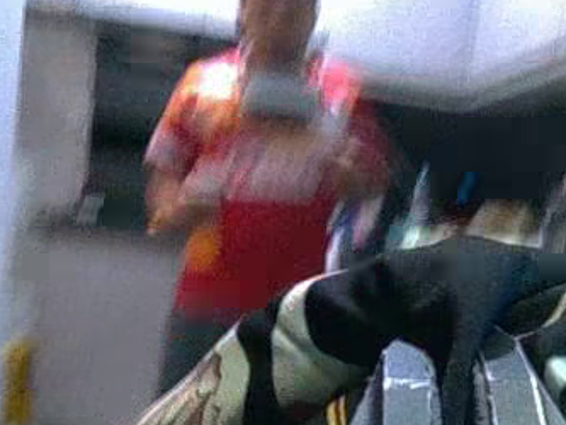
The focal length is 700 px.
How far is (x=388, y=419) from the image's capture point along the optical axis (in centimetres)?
7.9

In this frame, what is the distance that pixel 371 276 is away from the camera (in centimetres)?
12.5

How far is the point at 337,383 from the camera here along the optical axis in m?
0.128

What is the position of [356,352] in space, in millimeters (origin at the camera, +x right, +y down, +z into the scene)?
(13, 26, 125)

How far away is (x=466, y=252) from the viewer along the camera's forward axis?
0.367 feet

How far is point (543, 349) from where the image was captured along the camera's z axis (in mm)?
100

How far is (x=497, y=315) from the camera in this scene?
100 millimetres

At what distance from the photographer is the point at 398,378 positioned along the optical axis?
0.085m

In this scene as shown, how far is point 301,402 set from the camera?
5.10 inches

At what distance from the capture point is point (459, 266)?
0.356ft
